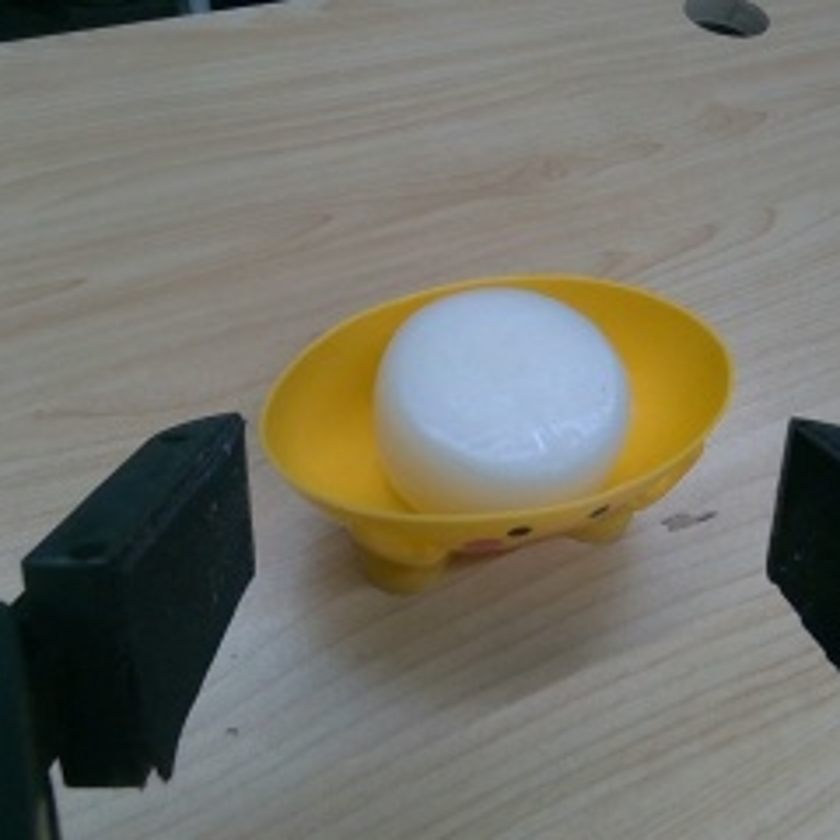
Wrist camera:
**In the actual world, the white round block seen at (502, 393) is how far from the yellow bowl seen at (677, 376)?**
approximately 6.4 cm

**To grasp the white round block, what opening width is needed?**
approximately 6.3 cm

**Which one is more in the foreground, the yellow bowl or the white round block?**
the white round block

